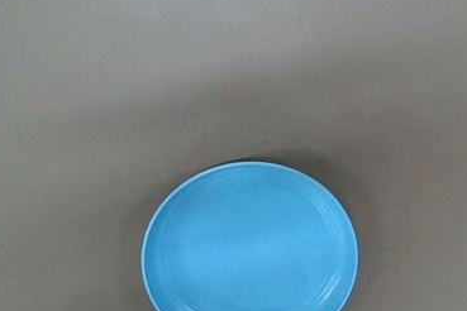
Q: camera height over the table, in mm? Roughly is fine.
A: 430 millimeters
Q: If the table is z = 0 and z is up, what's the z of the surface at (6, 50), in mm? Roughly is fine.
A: 0 millimeters
